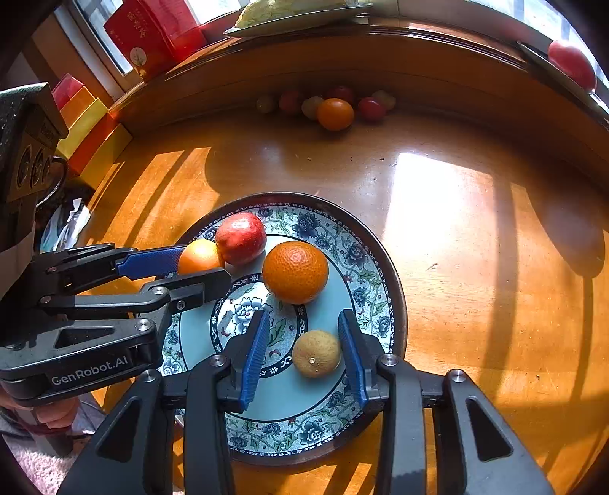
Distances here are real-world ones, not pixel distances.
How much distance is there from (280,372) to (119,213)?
12.14 inches

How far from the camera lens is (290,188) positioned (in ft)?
0.614

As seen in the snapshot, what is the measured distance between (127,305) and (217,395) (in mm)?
53

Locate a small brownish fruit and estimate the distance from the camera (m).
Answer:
(316,353), 0.106 m

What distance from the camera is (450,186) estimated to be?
0.507 ft

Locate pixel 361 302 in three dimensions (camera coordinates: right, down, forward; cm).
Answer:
(3.2, 2.7, 12.9)

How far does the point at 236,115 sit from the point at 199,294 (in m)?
0.264

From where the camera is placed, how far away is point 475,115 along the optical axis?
6.71 inches

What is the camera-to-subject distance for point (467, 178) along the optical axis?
154 millimetres

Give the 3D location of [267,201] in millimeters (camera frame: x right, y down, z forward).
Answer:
(-27, -39, 163)

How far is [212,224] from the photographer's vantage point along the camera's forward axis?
16.9cm

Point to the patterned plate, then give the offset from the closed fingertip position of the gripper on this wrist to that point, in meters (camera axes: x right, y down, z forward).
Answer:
(365,267), offset (0.034, -0.030, 0.003)

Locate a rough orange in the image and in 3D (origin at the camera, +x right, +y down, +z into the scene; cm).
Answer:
[295, 272], at (-0.5, 0.9, 11.7)

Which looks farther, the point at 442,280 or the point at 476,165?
the point at 476,165

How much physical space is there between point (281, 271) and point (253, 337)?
1.49 inches

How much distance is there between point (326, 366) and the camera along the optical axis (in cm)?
10.6

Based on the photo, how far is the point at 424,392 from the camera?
6.3 cm

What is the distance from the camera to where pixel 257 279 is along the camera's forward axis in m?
0.153

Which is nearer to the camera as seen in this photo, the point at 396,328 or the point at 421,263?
the point at 396,328

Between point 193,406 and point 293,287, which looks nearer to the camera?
point 193,406

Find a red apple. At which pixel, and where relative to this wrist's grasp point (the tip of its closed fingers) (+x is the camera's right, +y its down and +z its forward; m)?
(241, 238), offset (-0.039, -0.046, 0.006)
